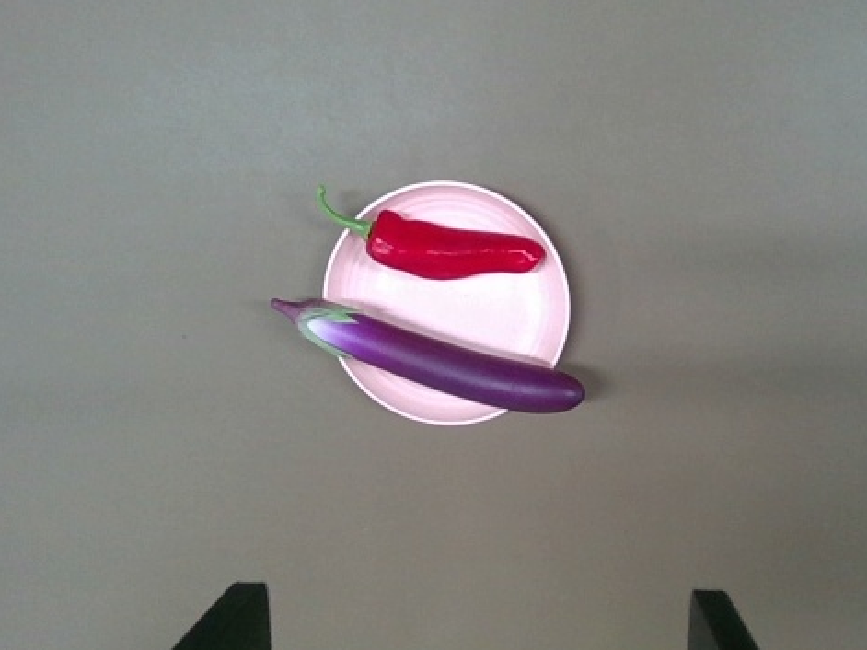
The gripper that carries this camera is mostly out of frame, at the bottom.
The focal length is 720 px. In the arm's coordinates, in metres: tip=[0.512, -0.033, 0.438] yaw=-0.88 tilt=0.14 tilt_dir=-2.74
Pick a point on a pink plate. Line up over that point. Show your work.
Pink plate: pixel (512, 315)
Spot straight below the gripper: (533, 320)
Gap right in the picture: about -0.017 m
Gap up in the picture: about 0.003 m
Picture right, in the arm's axes = (cos(yaw), sin(yaw)) = (cos(-0.88), sin(-0.88)) = (0.637, -0.771)
Picture up, in the arm's axes = (-sin(yaw), cos(yaw)) = (0.771, 0.637)
Move = gap right * picture right + gap up * picture up = -0.017 * (0.637, -0.771) + 0.003 * (0.771, 0.637) = (-0.009, 0.015) m
Goal = tip + move = (0.512, -0.033) + (-0.009, 0.015) = (0.503, -0.018) m
Length of the move = sqrt((-0.009)^2 + 0.015^2) = 0.017 m
Lined up already (within 0.02 m)? 0.017 < 0.02, so yes
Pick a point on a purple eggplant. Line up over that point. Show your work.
Purple eggplant: pixel (501, 382)
Spot straight below the gripper: (533, 320)
Gap right in the picture: about -0.023 m
Gap up in the picture: about -0.039 m
Picture right, in the arm's axes = (cos(yaw), sin(yaw)) = (cos(-0.88), sin(-0.88)) = (0.637, -0.771)
Picture up, in the arm's axes = (-sin(yaw), cos(yaw)) = (0.771, 0.637)
Move = gap right * picture right + gap up * picture up = -0.023 * (0.637, -0.771) + (-0.039) * (0.771, 0.637) = (-0.045, -0.007) m
Goal = tip + move = (0.512, -0.033) + (-0.045, -0.007) = (0.467, -0.040) m
Length of the move = sqrt((-0.045)^2 + (-0.007)^2) = 0.046 m
Lined up already (within 0.02 m)? 0.046 >= 0.02, so no
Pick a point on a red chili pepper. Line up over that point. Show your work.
Red chili pepper: pixel (431, 251)
Spot straight below the gripper: (533, 320)
Gap right in the picture: about -0.075 m
Gap up in the picture: about 0.060 m
Picture right, in the arm's axes = (cos(yaw), sin(yaw)) = (cos(-0.88), sin(-0.88)) = (0.637, -0.771)
Picture up, in the arm's axes = (-sin(yaw), cos(yaw)) = (0.771, 0.637)
Move = gap right * picture right + gap up * picture up = -0.075 * (0.637, -0.771) + 0.060 * (0.771, 0.637) = (-0.002, 0.096) m
Goal = tip + move = (0.512, -0.033) + (-0.002, 0.096) = (0.510, 0.063) m
Length of the move = sqrt((-0.002)^2 + 0.096^2) = 0.096 m
Lined up already (within 0.02 m)? 0.096 >= 0.02, so no
